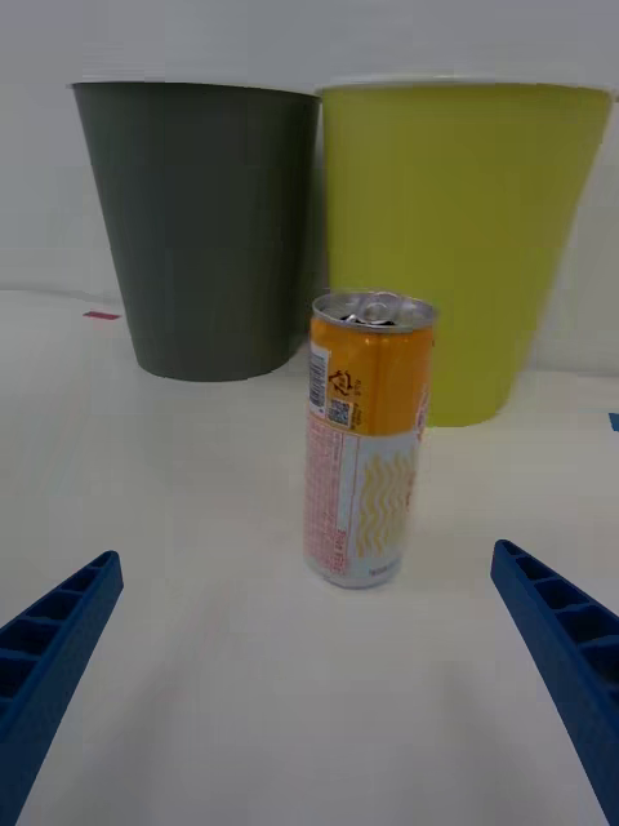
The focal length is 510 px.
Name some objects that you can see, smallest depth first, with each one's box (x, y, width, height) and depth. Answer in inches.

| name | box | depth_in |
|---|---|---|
| orange and white can | [304, 292, 132, 295] | 7.4 |
| yellow-green bin | [322, 79, 291, 347] | 12.1 |
| dark gray bin | [74, 83, 245, 298] | 14.2 |

